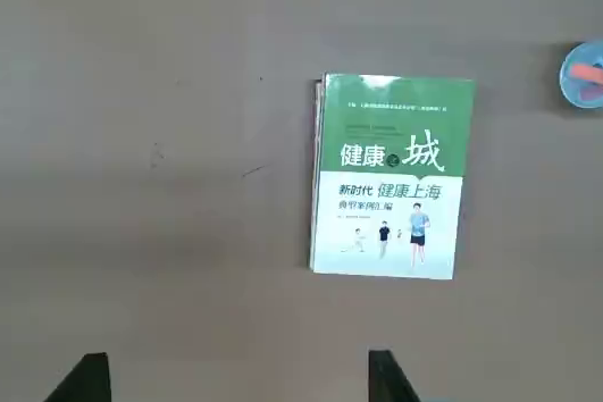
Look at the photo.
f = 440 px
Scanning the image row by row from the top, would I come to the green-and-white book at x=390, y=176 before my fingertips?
Yes.
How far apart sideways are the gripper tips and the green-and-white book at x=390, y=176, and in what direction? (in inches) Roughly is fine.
6 inches right.
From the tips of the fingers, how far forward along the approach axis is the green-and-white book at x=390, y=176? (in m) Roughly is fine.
0.38 metres.
